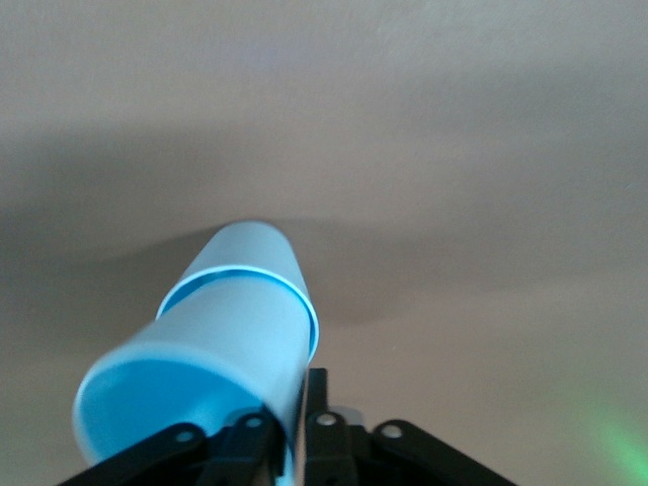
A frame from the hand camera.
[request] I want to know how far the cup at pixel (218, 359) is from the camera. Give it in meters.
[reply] 0.119 m
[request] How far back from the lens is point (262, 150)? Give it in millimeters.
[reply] 230 mm
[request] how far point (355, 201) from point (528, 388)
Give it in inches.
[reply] 9.1 in
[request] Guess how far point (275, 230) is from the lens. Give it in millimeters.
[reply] 246 mm
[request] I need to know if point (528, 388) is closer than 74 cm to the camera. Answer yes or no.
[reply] yes
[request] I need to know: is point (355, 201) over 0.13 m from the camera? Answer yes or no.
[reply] yes
